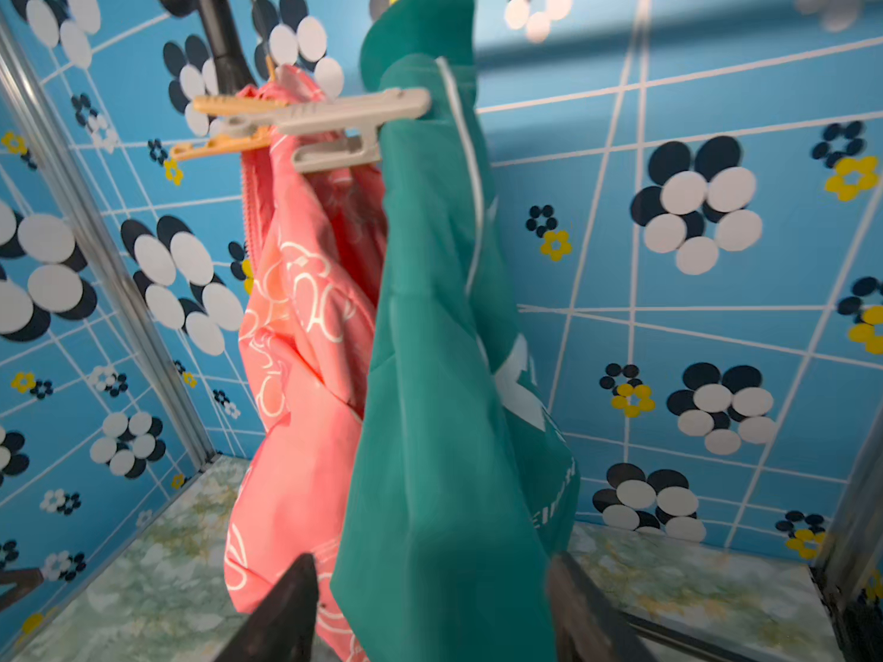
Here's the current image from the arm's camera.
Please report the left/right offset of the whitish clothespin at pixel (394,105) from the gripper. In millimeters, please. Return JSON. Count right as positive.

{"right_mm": -20}

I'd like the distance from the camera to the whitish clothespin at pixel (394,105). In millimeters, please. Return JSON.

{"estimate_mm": 189}

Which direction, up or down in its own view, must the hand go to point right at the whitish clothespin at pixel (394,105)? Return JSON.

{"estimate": "up"}

